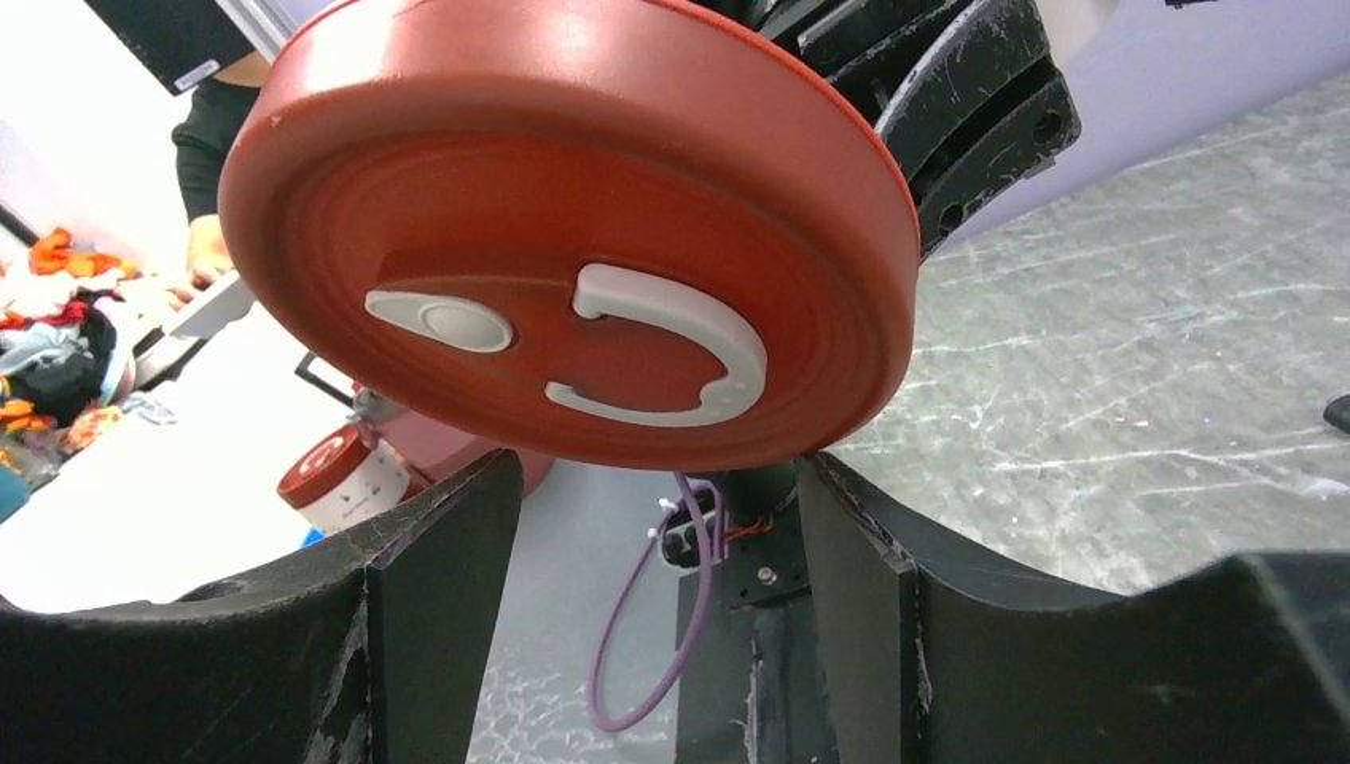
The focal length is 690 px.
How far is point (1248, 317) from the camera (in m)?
0.452
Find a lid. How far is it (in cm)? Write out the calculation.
Location: (573, 239)
Edge pixels: (225, 236), (917, 236)
Size in pixels = 917 − 225 = 692 px
Actual size ≈ 10.2 cm
Depth = focal length × actual size ÷ size in pixels = 690 × 10.2 ÷ 692 = 10.2 cm
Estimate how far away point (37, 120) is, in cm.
225.2
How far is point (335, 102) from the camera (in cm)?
7.8
